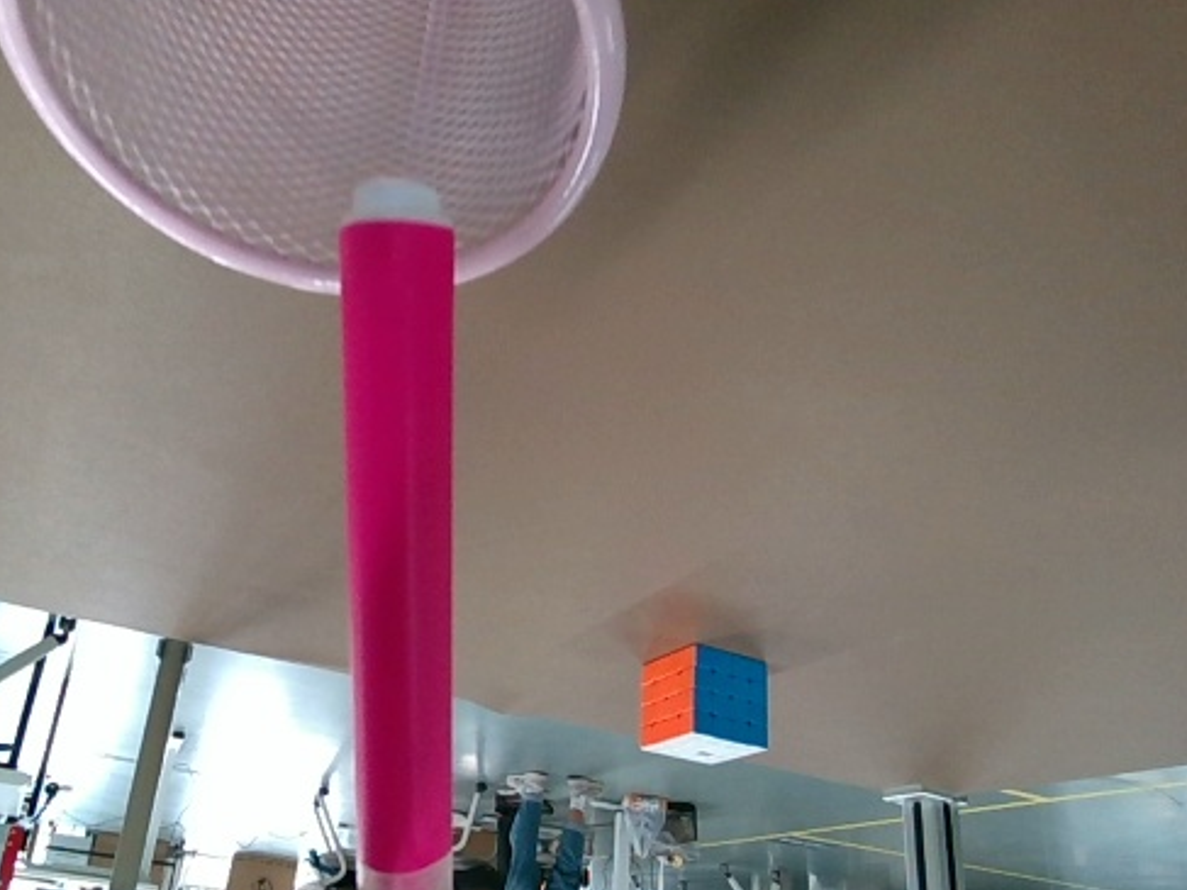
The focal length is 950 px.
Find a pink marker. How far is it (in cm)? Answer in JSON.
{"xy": [400, 603], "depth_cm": 12.1}
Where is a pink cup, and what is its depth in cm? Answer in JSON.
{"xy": [505, 176], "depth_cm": 16.4}
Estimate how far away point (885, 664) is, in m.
0.602
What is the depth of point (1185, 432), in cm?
34.4
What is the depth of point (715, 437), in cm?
37.7
